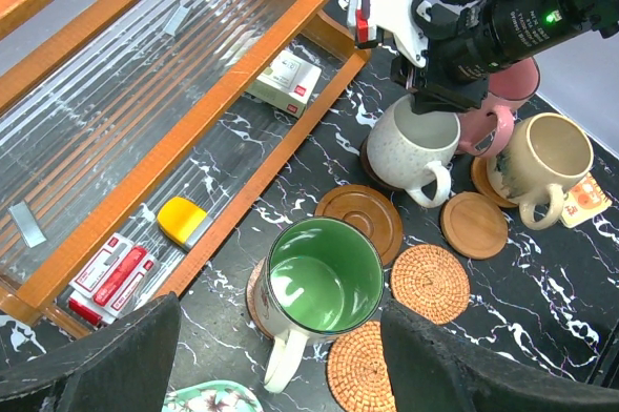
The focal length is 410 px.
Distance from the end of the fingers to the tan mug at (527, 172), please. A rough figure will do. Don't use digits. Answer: forty-four centimetres
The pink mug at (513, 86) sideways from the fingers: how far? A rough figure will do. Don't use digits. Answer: right twenty-five centimetres
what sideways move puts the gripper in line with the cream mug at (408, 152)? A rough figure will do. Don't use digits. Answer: right thirteen centimetres
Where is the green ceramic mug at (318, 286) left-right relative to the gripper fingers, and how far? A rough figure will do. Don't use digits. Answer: right four centimetres
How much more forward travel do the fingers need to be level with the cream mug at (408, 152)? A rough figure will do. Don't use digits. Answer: twenty-eight centimetres
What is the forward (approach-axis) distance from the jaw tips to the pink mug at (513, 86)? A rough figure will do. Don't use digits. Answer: thirty-four centimetres
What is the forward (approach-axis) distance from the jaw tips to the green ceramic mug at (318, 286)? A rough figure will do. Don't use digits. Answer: eighteen centimetres
